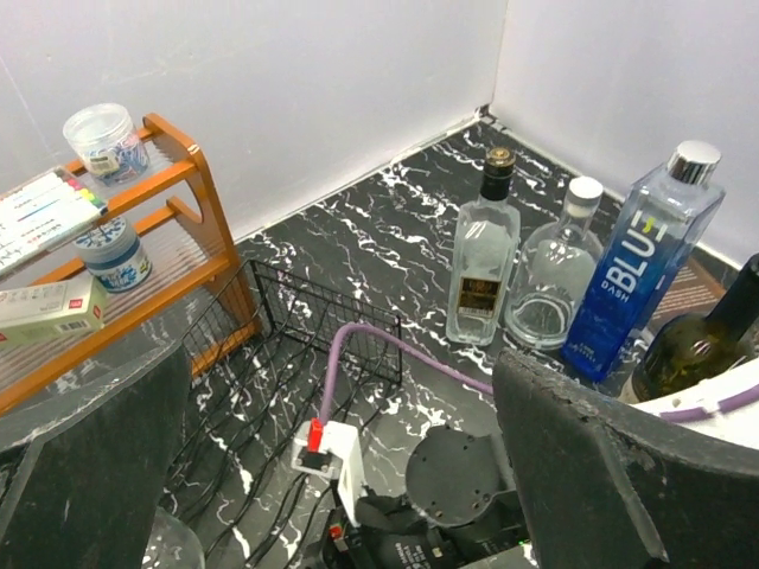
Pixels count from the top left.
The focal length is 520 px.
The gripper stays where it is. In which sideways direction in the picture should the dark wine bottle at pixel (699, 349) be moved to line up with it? left
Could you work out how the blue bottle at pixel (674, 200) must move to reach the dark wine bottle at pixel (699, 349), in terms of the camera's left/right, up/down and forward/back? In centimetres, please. right 1.2 centimeters, then down 12.5 centimeters, then back 1.3 centimeters
